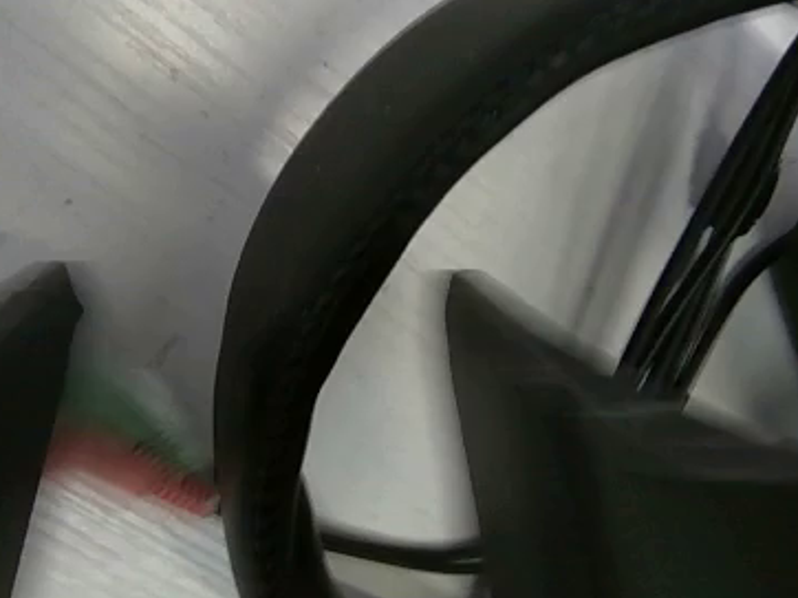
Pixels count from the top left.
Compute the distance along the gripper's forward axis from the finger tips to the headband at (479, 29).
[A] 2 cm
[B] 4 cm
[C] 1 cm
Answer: [A]
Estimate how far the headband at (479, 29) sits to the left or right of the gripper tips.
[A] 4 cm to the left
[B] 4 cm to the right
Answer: [B]
